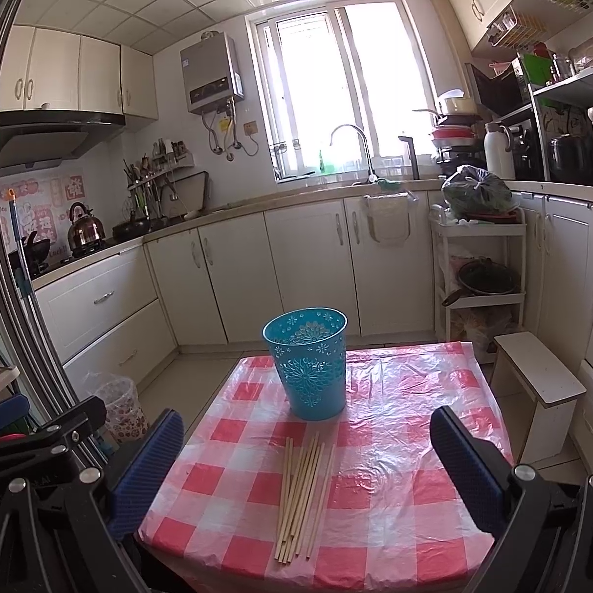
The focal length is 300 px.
> In this picture, how far from the camera is the holder, in millimeters?
About 432 millimetres
> In this picture, how far from the camera is the white low stool, in millimeters?
About 655 millimetres
> In this picture, how far from the camera is the chopsticks, in millimeters?
About 355 millimetres
> In this picture, how far from the camera is the cloth, in millimeters?
About 332 millimetres
> Could you tell me the width of the holder, in millimeters?
About 111 millimetres
> How much length does the holder have, in millimeters?
About 193 millimetres
